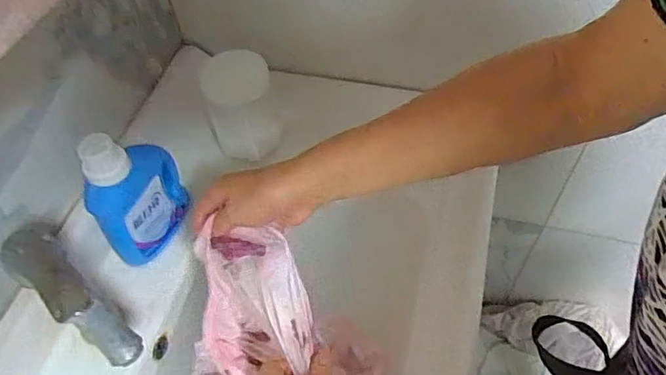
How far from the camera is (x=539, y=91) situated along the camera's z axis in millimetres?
380

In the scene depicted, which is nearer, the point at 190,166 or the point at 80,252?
the point at 80,252

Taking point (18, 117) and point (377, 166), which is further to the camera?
point (18, 117)

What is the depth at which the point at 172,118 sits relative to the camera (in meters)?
0.749

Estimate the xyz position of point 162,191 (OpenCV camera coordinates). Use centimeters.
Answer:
(-20.1, 0.5, 61.4)

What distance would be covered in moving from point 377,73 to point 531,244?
0.489 metres

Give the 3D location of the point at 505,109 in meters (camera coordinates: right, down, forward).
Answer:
(0.130, -0.059, 0.392)

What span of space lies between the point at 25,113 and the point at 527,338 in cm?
102.9

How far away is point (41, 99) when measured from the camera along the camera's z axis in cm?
54.0

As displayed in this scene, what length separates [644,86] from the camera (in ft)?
1.117

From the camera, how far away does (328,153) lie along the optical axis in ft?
1.392

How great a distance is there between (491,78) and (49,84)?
0.444 meters

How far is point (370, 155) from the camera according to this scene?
418mm

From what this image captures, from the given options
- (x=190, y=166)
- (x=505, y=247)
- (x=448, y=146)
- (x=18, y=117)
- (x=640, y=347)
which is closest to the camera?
(x=640, y=347)

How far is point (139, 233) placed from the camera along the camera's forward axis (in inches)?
23.83

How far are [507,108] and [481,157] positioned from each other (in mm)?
46

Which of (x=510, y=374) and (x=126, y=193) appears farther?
(x=510, y=374)

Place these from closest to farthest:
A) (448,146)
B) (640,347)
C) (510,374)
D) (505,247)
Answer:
(640,347)
(448,146)
(505,247)
(510,374)

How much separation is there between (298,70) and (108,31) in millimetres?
268

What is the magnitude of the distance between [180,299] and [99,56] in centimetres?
30.5

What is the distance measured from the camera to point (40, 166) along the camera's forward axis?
1.843 ft

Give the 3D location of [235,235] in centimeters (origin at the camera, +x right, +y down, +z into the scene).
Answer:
(-8.9, 4.3, 47.3)

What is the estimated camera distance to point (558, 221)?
3.007 feet
